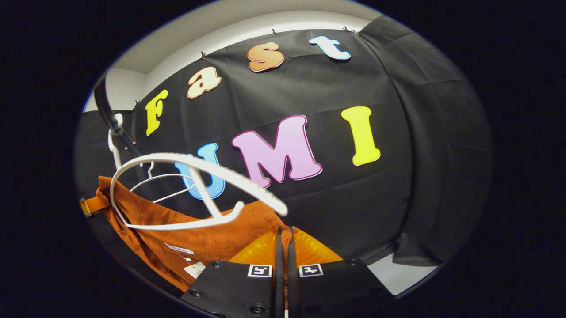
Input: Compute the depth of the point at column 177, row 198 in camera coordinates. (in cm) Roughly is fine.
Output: Approximately 68 cm
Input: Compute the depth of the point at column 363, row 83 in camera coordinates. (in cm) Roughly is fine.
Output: Approximately 55 cm
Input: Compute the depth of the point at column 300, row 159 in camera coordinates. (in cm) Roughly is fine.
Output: Approximately 61 cm
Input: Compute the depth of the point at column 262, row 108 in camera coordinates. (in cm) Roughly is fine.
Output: Approximately 60 cm
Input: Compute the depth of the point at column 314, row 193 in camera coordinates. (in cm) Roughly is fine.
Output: Approximately 62 cm
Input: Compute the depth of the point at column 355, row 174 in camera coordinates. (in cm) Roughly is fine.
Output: Approximately 61 cm
